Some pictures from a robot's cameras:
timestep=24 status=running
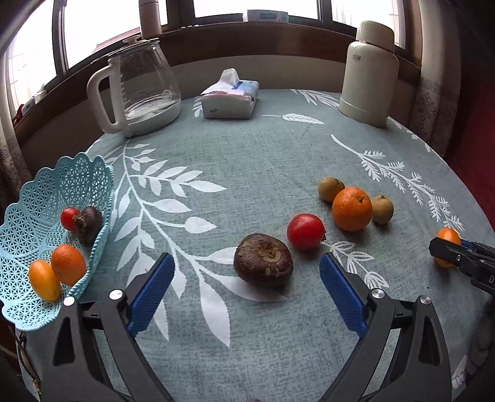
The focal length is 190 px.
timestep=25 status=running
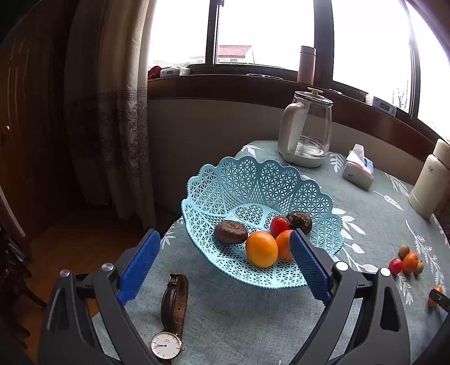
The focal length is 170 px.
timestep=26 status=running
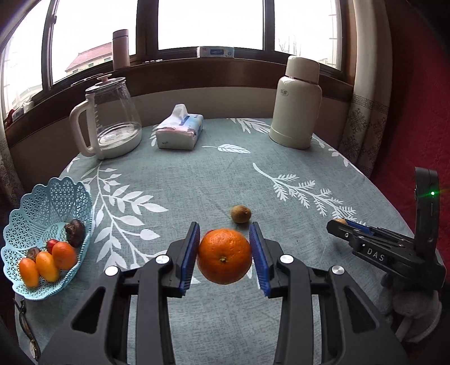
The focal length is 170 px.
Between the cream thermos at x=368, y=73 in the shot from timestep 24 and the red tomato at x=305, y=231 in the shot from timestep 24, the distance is 14.4 inches.
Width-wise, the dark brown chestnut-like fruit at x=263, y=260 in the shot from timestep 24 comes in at 1.6 inches.
